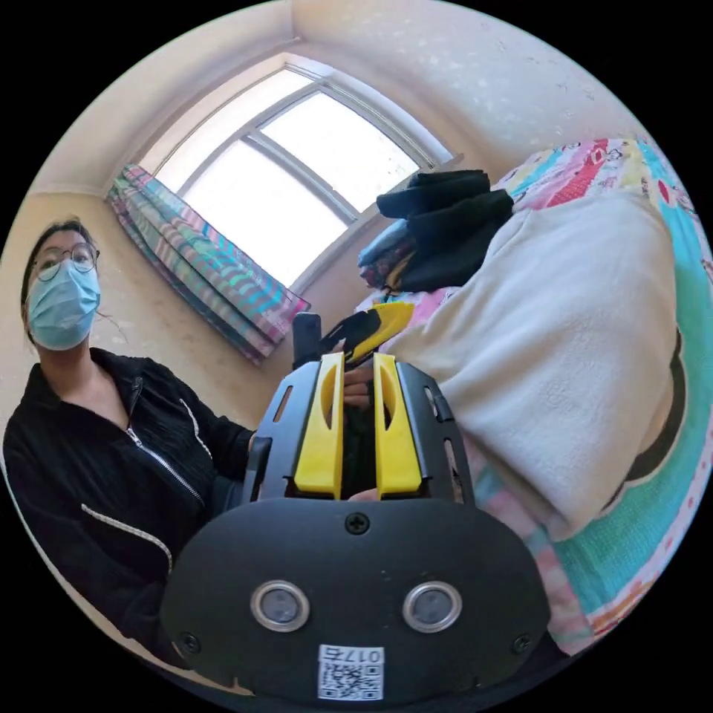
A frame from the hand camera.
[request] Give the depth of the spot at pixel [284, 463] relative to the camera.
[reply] 0.064 m.
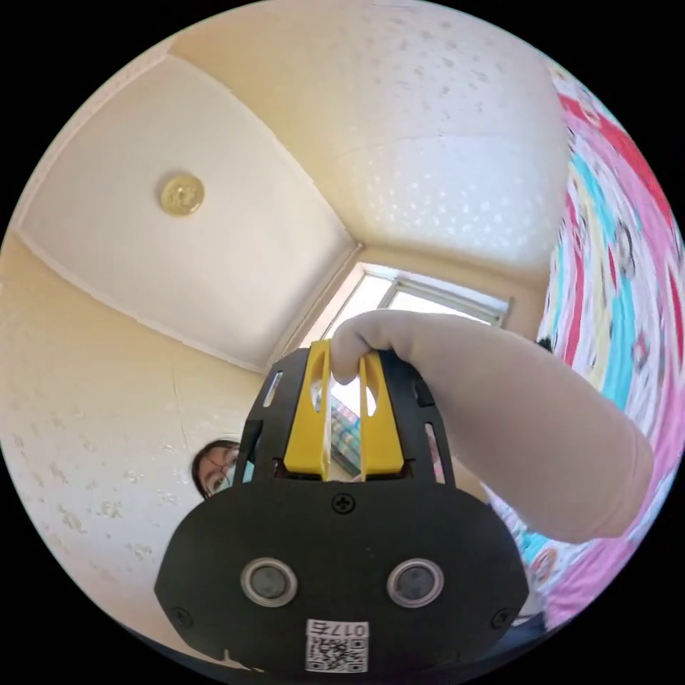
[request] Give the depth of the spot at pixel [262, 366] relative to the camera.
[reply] 2.746 m.
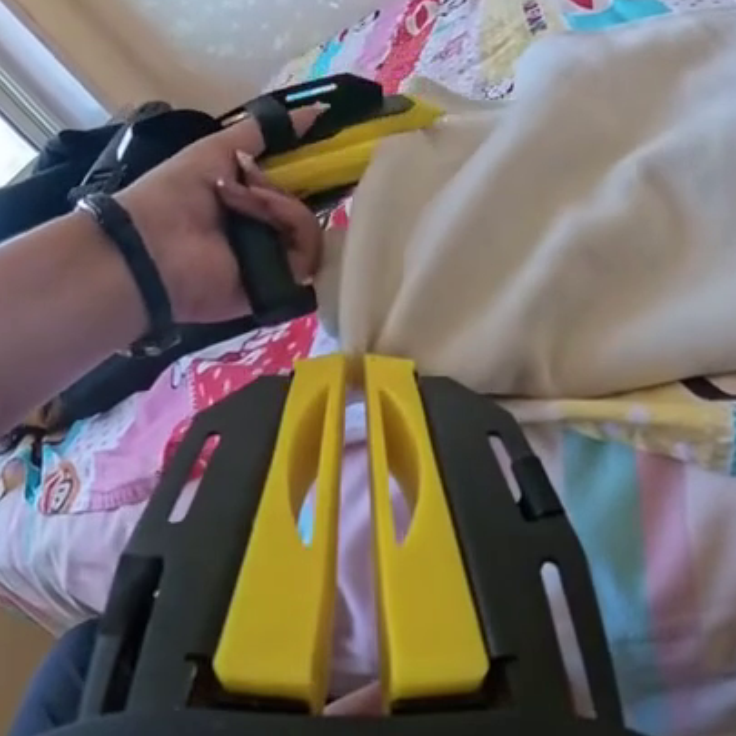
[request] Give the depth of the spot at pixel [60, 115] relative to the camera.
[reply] 1.430 m.
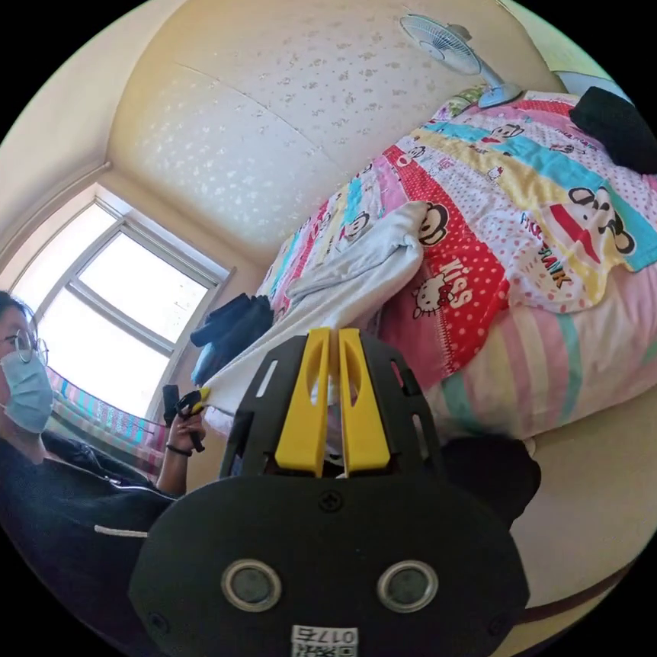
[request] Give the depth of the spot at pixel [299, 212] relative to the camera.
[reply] 1.677 m.
